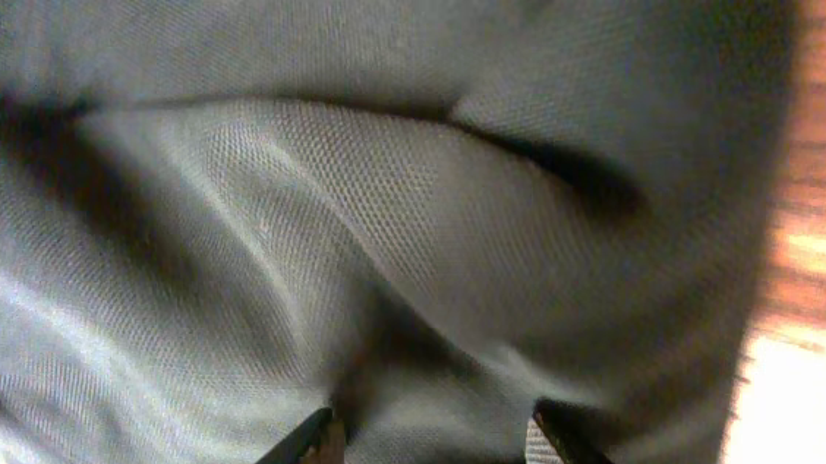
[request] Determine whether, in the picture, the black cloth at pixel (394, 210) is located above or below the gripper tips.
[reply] Above.
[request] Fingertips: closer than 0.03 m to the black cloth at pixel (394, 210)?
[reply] No.
